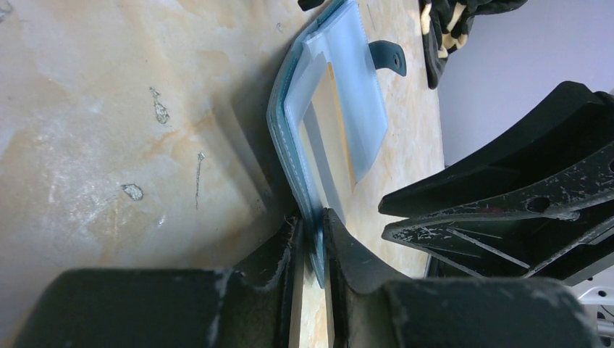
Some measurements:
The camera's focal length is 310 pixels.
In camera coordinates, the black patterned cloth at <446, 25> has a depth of 21.0 in.
